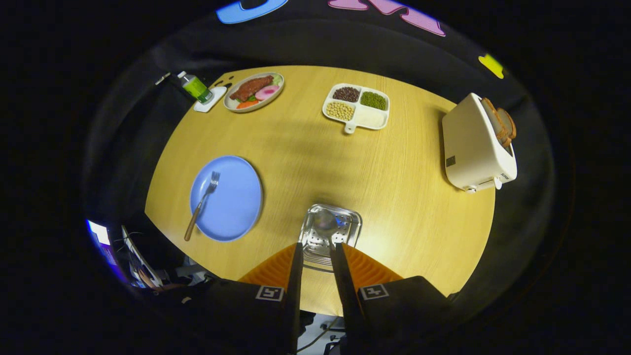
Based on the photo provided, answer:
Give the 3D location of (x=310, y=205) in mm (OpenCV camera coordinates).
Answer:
(-18, 48, 307)

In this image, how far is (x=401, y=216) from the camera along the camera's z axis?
0.283 m

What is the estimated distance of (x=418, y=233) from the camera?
0.269 m

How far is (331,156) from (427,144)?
235mm

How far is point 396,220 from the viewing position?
0.924 feet

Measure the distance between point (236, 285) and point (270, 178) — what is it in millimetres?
285

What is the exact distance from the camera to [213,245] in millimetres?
312

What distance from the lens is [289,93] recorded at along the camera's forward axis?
0.399 m

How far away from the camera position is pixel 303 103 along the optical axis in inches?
14.96

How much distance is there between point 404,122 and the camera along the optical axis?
333mm

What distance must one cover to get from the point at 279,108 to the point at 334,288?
1.678ft

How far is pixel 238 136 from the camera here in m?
0.372

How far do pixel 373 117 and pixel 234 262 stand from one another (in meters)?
0.505

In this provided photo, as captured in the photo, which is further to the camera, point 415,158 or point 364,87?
point 364,87

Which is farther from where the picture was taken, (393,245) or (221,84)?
(221,84)

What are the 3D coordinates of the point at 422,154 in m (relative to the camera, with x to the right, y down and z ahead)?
(0.232, -0.076, 0.307)

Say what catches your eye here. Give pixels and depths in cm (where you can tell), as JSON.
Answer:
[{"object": "wire cutlery holder", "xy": [347, 235]}, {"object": "toaster", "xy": [476, 146]}, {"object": "blue plate", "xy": [226, 198], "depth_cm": 32.5}]
